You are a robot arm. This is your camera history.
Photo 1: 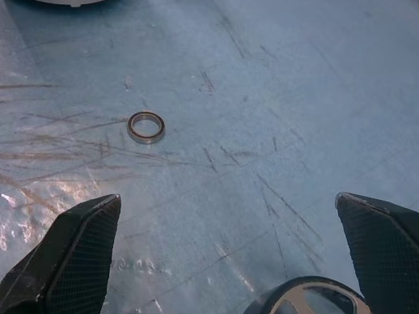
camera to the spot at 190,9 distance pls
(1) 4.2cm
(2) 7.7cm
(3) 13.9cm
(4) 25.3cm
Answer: (4)
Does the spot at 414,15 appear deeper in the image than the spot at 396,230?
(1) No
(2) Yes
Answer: (2)
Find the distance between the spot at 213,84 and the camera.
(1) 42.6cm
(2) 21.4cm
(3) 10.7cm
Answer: (2)
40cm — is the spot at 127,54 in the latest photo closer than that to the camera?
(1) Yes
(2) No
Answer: (1)
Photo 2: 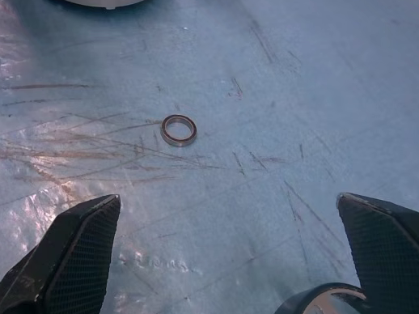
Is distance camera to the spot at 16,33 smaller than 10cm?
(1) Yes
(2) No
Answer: (2)
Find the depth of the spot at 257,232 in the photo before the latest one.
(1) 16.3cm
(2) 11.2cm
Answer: (1)
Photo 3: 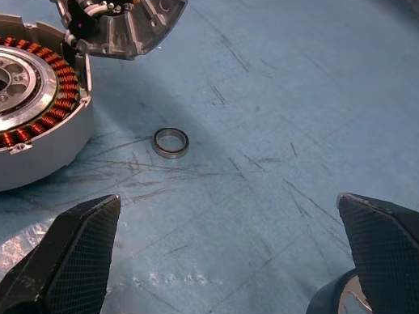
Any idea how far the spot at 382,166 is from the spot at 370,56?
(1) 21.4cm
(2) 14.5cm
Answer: (2)
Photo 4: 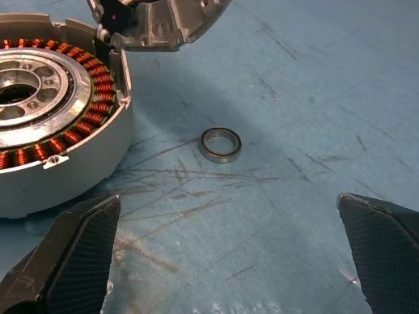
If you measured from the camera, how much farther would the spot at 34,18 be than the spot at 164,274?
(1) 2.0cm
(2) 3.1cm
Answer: (2)
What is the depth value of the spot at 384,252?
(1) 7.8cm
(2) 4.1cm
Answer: (1)
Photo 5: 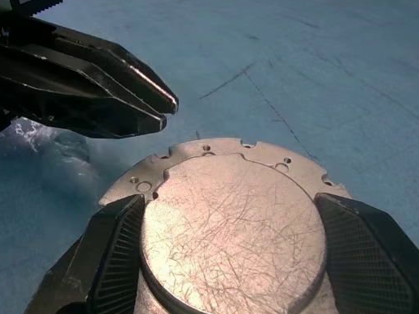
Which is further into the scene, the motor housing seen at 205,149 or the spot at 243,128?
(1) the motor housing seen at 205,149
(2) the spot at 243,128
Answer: (2)
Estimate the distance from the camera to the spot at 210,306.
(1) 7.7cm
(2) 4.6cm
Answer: (1)
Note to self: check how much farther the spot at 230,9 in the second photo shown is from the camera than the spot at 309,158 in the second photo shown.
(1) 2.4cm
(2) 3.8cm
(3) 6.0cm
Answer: (3)
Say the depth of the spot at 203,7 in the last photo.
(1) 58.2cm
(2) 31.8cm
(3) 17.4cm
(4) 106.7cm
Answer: (2)
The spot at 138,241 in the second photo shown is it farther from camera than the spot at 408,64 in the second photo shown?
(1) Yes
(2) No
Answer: (2)
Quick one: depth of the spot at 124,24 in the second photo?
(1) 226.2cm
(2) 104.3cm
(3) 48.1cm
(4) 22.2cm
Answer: (4)
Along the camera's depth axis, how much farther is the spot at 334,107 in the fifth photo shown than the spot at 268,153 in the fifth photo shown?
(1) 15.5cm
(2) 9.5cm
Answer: (2)
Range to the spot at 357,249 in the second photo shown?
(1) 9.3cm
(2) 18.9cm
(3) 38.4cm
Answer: (1)
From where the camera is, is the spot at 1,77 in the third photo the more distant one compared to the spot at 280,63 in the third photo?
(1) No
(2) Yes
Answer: (1)
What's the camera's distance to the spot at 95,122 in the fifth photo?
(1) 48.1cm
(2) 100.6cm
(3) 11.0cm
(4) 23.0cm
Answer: (3)
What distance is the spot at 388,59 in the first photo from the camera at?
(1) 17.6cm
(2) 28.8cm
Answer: (2)
